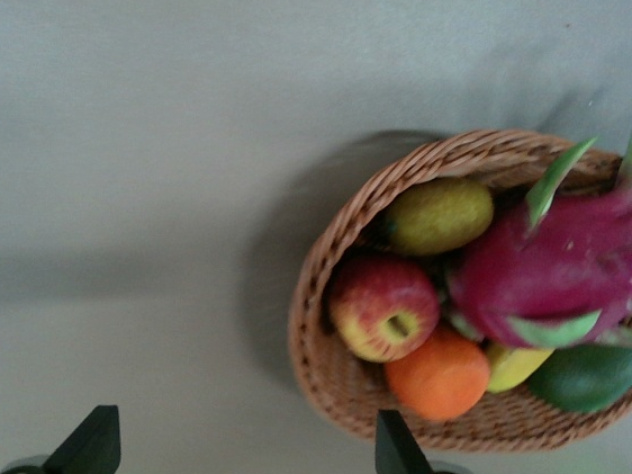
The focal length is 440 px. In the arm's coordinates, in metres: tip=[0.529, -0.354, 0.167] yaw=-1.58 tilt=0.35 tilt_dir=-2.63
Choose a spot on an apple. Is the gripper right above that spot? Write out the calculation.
Apple: pixel (382, 304)
Where the gripper would land: (219, 268)
Error right in the picture ≈ 0.095 m
Error up in the picture ≈ -0.004 m
Picture right, in the arm's axes = (cos(yaw), sin(yaw)) = (cos(-1.58), sin(-1.58)) = (-0.009, -1.000)
Picture up, in the arm's axes = (-sin(yaw), cos(yaw)) = (1.000, -0.009)
Move = error right * picture right + error up * picture up = 0.095 * (-0.009, -1.000) + (-0.004) * (1.000, -0.009) = (-0.005, -0.095) m
Target = tip + move = (0.529, -0.354) + (-0.005, -0.095) = (0.524, -0.449) m
Distance to move = sqrt((-0.005)^2 + (-0.095)^2) = 0.095 m
Lined up (within 0.02 m)? 0.095 >= 0.02, so no
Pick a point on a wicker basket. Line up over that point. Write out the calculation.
Wicker basket: pixel (345, 387)
Where the gripper would land: (219, 268)
Error right in the picture ≈ 0.086 m
Error up in the picture ≈ -0.089 m
Picture right, in the arm's axes = (cos(yaw), sin(yaw)) = (cos(-1.58), sin(-1.58)) = (-0.009, -1.000)
Picture up, in the arm's axes = (-sin(yaw), cos(yaw)) = (1.000, -0.009)
Move = error right * picture right + error up * picture up = 0.086 * (-0.009, -1.000) + (-0.089) * (1.000, -0.009) = (-0.090, -0.085) m
Target = tip + move = (0.529, -0.354) + (-0.090, -0.085) = (0.439, -0.439) m
Distance to move = sqrt((-0.090)^2 + (-0.085)^2) = 0.124 m
Lined up before moving (within 0.02 m)? 0.124 >= 0.02, so no
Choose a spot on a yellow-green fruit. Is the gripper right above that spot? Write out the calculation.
Yellow-green fruit: pixel (441, 214)
Where the gripper would land: (219, 268)
Error right in the picture ≈ 0.132 m
Error up in the picture ≈ 0.049 m
Picture right, in the arm's axes = (cos(yaw), sin(yaw)) = (cos(-1.58), sin(-1.58)) = (-0.009, -1.000)
Picture up, in the arm's axes = (-sin(yaw), cos(yaw)) = (1.000, -0.009)
Move = error right * picture right + error up * picture up = 0.132 * (-0.009, -1.000) + 0.049 * (1.000, -0.009) = (0.048, -0.132) m
Target = tip + move = (0.529, -0.354) + (0.048, -0.132) = (0.577, -0.486) m
Distance to move = sqrt(0.048^2 + (-0.132)^2) = 0.140 m
Lined up (within 0.02 m)? 0.140 >= 0.02, so no
